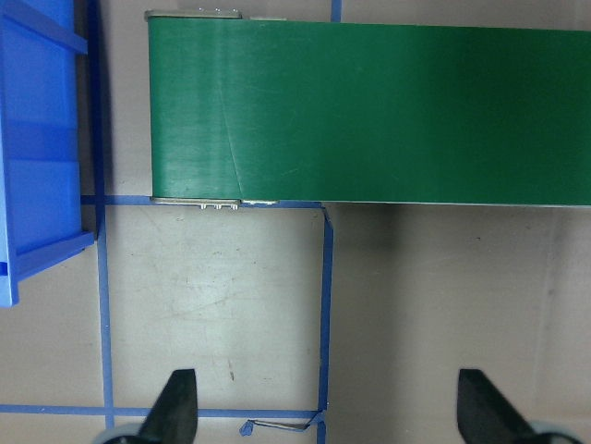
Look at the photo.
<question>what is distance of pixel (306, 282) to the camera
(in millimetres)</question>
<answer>464 mm.</answer>
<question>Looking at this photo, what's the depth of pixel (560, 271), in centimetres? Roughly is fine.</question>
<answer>47 cm.</answer>
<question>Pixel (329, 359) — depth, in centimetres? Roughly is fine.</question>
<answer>48 cm.</answer>
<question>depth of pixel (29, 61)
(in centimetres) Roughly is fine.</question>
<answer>34 cm.</answer>
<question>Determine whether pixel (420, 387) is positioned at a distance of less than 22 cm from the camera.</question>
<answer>No.</answer>
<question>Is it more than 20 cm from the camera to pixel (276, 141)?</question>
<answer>Yes.</answer>
